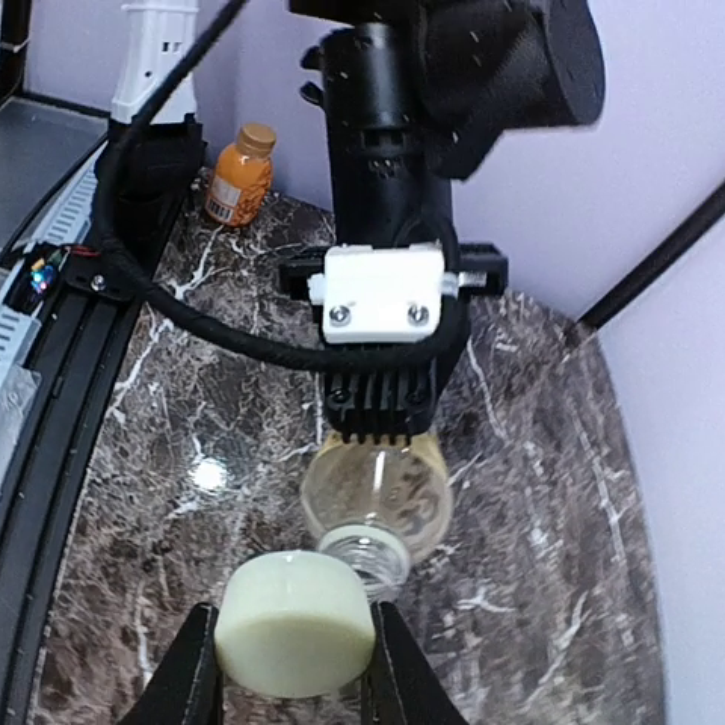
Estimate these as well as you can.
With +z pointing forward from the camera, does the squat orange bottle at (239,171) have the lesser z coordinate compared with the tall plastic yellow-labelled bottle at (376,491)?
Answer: no
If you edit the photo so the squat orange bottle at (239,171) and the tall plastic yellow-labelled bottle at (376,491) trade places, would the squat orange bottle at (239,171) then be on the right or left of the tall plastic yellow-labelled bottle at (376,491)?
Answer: right
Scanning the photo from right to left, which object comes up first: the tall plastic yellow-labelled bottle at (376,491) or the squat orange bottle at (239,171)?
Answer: the tall plastic yellow-labelled bottle
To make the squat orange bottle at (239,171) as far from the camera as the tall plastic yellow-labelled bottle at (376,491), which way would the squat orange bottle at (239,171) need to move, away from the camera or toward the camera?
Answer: toward the camera
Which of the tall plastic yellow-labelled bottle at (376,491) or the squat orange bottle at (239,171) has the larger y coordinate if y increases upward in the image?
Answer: the squat orange bottle
